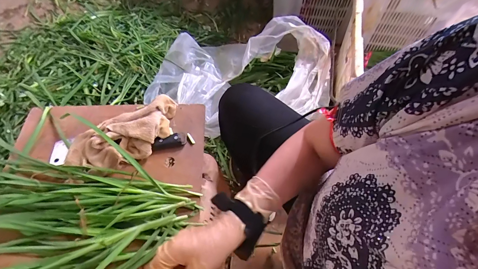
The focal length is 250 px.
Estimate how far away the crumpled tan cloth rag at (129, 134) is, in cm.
52.7
